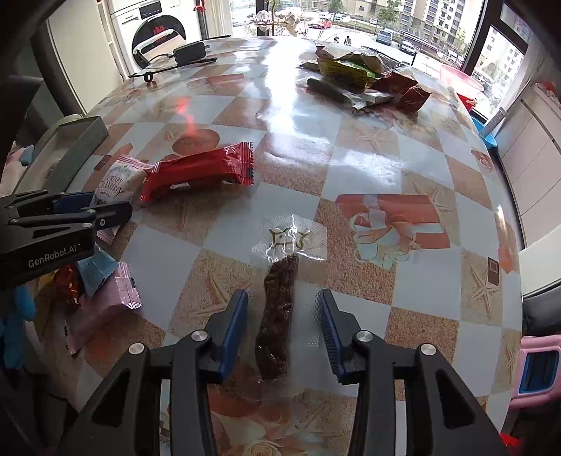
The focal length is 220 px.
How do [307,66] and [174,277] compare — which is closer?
[174,277]

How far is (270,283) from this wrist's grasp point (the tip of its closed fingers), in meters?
0.024

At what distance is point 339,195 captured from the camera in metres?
0.156

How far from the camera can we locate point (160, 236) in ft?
0.466

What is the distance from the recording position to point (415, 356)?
6.1 cm

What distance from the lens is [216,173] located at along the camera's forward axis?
0.146m

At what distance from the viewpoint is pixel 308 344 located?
11.4cm

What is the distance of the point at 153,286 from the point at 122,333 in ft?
0.147

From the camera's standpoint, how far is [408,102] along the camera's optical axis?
0.695 feet

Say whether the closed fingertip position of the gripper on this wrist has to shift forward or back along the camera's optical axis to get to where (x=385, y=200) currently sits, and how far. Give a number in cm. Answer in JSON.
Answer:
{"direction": "forward", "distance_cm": 2.6}

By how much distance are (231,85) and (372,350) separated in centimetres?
32.0

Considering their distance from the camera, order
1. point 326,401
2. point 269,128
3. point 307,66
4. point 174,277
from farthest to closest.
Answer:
1. point 307,66
2. point 269,128
3. point 174,277
4. point 326,401

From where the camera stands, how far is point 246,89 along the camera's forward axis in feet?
0.750

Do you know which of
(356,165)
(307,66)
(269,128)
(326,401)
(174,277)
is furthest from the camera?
(307,66)

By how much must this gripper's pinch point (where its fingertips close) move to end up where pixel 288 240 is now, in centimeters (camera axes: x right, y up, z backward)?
(0.2, 3.6, -1.1)

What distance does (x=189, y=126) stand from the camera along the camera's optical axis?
0.646 ft

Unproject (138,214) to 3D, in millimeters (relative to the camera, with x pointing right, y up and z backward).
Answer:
(-120, 21, -150)

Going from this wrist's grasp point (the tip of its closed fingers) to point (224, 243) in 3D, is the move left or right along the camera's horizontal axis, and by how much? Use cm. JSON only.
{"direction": "left", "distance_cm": 3.9}

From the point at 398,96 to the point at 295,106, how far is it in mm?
154

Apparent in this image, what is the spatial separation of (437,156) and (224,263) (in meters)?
0.241

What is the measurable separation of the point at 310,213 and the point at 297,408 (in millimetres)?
128

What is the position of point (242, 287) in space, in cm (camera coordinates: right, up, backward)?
(-2.4, -2.9, -12.8)

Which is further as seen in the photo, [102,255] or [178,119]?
[178,119]

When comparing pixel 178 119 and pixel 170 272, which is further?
pixel 178 119

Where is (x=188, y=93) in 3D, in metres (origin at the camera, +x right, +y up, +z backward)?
(-0.134, 0.209, -0.235)

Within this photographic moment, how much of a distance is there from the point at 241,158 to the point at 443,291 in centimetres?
18.2

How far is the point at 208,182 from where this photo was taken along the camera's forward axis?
0.497 feet
